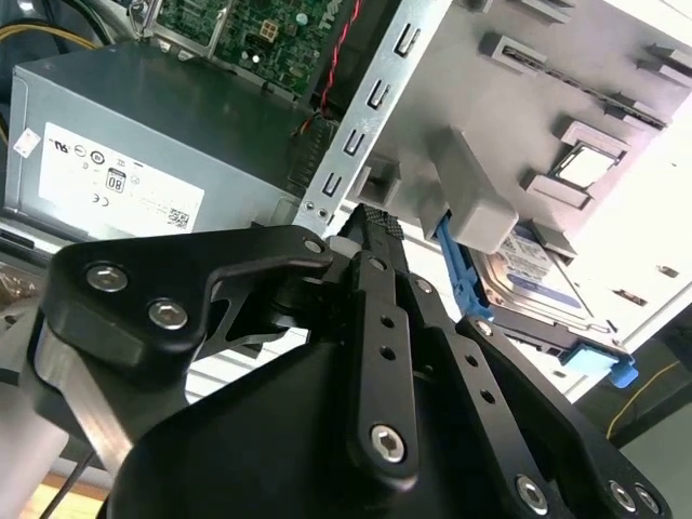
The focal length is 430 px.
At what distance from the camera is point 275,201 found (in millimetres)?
215

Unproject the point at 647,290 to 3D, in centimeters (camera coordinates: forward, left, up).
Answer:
(42.6, -30.5, -3.3)

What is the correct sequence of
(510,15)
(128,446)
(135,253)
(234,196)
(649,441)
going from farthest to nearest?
1. (649,441)
2. (510,15)
3. (234,196)
4. (135,253)
5. (128,446)

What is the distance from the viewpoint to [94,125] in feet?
0.65

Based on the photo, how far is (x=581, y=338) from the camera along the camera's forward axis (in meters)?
0.26

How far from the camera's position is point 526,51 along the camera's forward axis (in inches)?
11.41

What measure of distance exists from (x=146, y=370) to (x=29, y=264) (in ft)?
0.70

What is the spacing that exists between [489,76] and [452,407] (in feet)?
0.99

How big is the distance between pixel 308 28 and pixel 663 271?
396mm

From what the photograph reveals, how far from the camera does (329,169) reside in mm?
191

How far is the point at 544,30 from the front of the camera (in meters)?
0.30

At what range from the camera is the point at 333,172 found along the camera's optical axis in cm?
19.1

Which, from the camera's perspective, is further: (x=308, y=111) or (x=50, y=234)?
(x=308, y=111)

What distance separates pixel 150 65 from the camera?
0.840 ft

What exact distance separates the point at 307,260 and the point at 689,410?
2.09 metres

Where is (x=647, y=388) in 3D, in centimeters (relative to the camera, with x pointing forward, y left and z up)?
(164.8, -117.8, -51.0)

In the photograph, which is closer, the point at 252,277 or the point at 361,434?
the point at 361,434
